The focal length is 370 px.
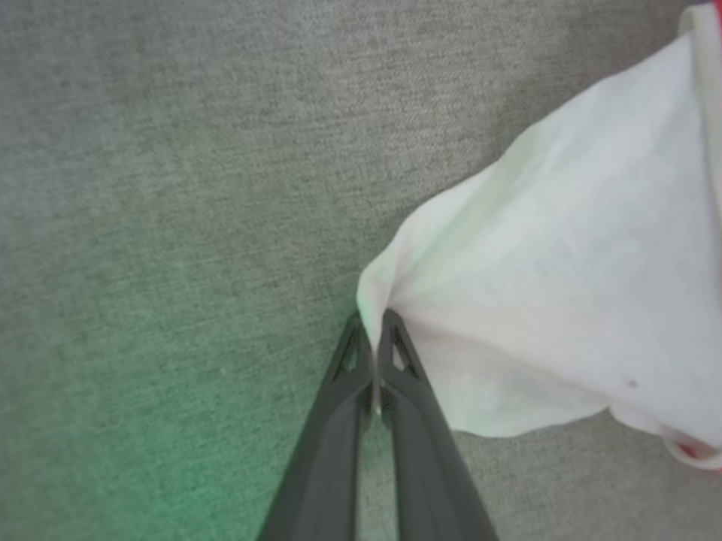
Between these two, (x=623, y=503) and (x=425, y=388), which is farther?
(x=623, y=503)

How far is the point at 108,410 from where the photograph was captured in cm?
8.6

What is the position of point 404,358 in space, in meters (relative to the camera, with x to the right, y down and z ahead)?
(0.010, 0.020, 0.082)

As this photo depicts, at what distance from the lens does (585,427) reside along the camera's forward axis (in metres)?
0.098

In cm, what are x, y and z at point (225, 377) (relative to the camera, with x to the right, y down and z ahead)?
(-3.2, 2.5, 8.8)

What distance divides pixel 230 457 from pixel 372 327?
0.046 m

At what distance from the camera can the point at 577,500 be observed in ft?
0.329

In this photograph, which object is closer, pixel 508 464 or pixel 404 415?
pixel 404 415

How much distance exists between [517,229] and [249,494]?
93 millimetres

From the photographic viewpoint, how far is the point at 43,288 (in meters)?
0.082

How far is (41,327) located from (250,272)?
0.048 metres

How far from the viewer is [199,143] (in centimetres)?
8.3

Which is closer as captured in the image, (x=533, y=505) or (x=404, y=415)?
(x=404, y=415)

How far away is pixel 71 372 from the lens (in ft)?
0.277

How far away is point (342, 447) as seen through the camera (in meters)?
0.064

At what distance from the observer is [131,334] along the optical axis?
85 mm

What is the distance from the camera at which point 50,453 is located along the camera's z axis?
0.281 ft

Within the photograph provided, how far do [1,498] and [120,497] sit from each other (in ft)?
0.092

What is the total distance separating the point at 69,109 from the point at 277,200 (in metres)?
0.049

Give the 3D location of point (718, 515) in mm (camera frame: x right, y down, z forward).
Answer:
(117, 81, 108)

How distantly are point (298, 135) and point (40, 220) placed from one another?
0.196ft
